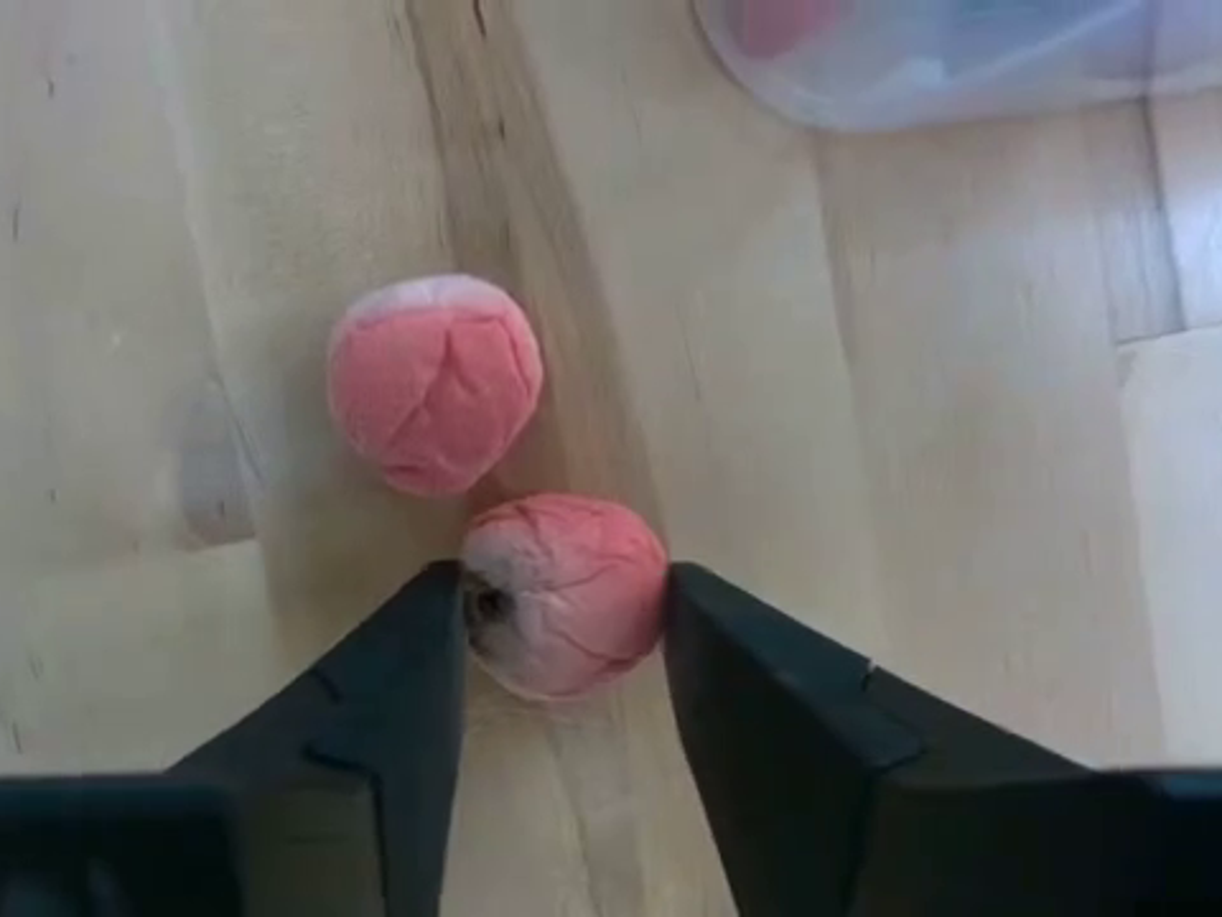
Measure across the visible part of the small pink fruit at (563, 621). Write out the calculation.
True span ≈ 2.6 cm
Edge pixels: (563, 495), (563, 701)
Span in pixels = 701 − 495 = 206 px
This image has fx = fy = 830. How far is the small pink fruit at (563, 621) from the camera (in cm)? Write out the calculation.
Depth = focal length × true span / span in pixels = 830 × 2.6 / 206 = 10.5 cm
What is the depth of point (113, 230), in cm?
10.9
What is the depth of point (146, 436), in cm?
11.1
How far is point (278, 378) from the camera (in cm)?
11.3
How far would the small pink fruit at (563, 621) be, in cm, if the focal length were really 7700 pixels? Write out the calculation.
Depth = focal length × true span / span in pixels = 7700 × 2.6 / 206 = 97.2 cm
